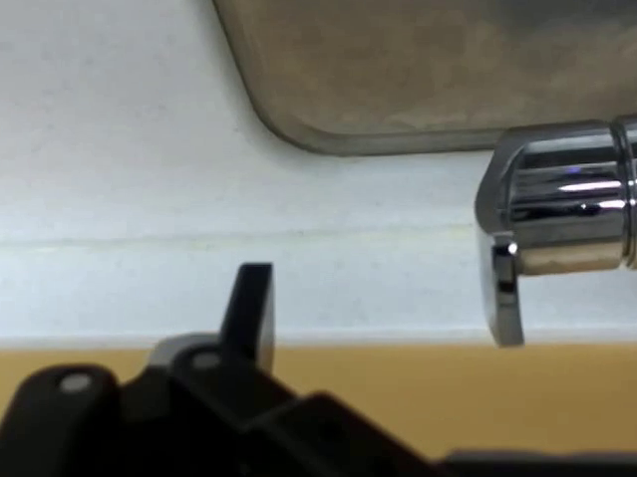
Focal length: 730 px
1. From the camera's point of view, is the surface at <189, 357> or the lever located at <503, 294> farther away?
The lever located at <503, 294>
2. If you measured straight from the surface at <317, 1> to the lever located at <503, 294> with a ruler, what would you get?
Approximately 4.8 in
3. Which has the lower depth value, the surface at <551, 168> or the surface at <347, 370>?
The surface at <551, 168>
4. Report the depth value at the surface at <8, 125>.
Approximately 12.2 in
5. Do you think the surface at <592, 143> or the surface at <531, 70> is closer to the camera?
The surface at <592, 143>
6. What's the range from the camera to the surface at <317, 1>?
Approximately 10.0 in
